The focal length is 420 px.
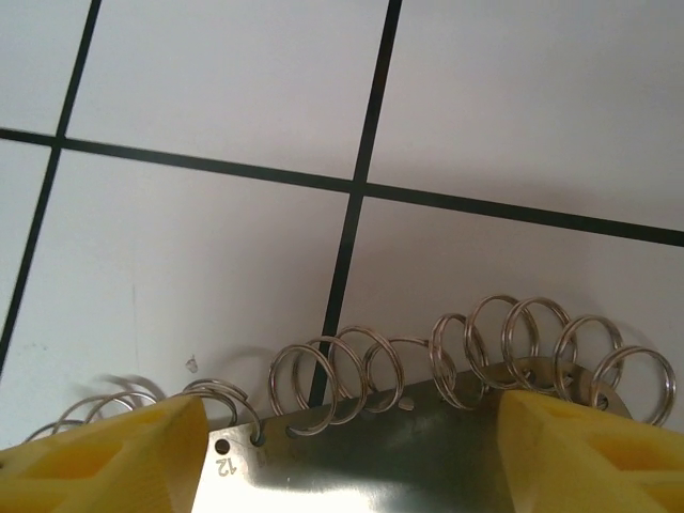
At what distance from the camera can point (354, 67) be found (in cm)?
12.4

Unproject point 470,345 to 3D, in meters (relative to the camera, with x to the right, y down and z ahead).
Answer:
(0.034, 0.022, 0.110)

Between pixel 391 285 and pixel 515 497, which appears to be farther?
pixel 391 285

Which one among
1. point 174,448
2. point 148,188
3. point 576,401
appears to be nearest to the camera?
point 174,448

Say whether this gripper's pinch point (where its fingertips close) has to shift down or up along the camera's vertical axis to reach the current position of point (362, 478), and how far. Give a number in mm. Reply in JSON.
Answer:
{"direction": "down", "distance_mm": 22}

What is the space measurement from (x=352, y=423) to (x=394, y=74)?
0.098 meters

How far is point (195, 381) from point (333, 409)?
0.135 feet

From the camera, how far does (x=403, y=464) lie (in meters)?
0.108

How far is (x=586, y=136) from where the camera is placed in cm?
11.2

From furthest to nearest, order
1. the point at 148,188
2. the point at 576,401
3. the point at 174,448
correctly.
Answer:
the point at 148,188
the point at 576,401
the point at 174,448

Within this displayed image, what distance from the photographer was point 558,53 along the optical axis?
0.115m

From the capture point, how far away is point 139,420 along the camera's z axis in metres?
0.079

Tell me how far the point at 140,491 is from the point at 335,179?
86 millimetres

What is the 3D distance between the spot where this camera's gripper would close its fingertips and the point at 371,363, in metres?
0.022

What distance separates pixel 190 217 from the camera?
0.413 feet

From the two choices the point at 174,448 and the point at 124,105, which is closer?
the point at 174,448

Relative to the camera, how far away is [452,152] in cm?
11.7

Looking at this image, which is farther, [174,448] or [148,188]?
[148,188]

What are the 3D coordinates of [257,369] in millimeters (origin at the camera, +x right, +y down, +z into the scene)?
(-24, 30, 118)

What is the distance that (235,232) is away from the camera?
0.404 feet

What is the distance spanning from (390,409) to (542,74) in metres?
0.100

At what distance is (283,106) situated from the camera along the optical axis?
126 millimetres

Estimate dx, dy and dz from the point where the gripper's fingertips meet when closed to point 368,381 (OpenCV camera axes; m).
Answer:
(0.005, -0.003, 0.019)

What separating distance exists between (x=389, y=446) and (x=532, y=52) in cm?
11.4

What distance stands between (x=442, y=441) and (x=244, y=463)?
5.3 centimetres

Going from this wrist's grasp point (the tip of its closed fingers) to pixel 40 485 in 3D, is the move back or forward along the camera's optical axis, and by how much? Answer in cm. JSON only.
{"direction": "back", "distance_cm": 3.4}

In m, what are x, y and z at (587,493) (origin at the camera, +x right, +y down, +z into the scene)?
(0.036, 0.034, 0.061)
